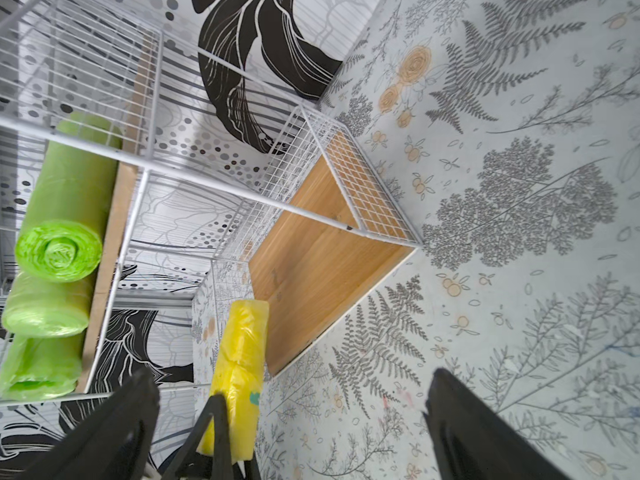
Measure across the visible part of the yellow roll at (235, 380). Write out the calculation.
Physical span ≈ 5.7 cm
Edge pixels: (213, 378), (262, 383)
Span in the image = sqrt((262 - 213)^2 + (383 - 378)^2) = 49 px
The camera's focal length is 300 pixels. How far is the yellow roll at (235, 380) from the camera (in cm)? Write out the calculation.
Depth = focal length * physical span / span in the image = 300 * 5.7 / 49 = 34.9 cm
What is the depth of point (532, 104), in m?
0.227
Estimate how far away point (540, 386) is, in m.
0.196
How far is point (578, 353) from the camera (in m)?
0.184
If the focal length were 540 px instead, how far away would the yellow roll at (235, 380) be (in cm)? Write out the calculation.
Depth = focal length * physical span / span in the image = 540 * 5.7 / 49 = 62.8 cm
